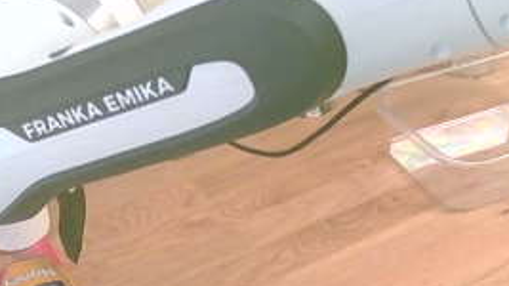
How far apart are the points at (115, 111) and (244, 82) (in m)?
0.060
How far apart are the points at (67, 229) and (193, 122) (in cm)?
36.8
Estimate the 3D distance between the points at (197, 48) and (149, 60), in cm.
2.2
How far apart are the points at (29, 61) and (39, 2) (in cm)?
4.6
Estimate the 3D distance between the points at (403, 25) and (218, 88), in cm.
7.7
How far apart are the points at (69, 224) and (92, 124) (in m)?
0.339
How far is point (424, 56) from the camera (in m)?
0.311
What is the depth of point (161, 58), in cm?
30.4
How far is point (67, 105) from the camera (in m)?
0.330
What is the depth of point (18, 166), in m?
0.362
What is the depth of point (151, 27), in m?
0.312
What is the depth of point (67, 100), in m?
0.328
